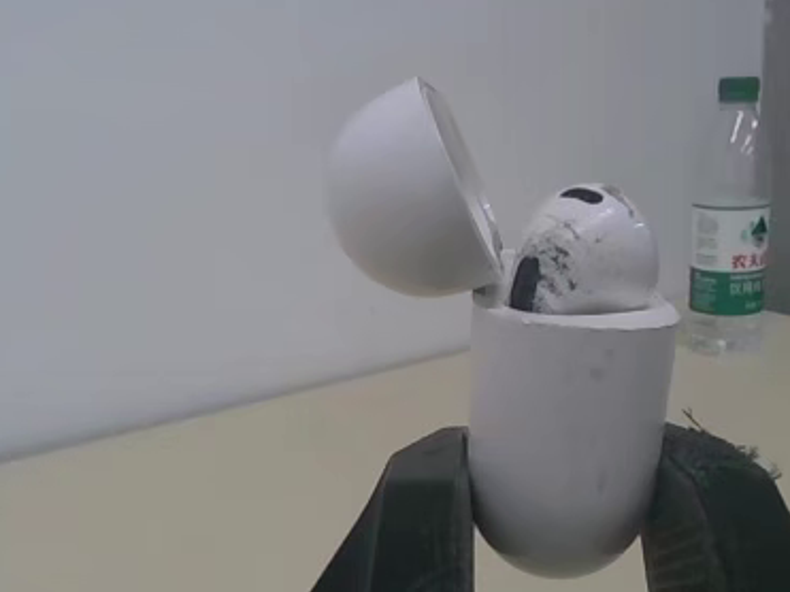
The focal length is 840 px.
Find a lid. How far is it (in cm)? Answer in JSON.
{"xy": [407, 190], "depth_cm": 7.7}
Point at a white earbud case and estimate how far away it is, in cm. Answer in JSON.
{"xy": [573, 426], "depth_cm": 8.1}
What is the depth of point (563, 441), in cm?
8.1
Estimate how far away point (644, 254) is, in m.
0.09
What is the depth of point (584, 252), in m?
0.08
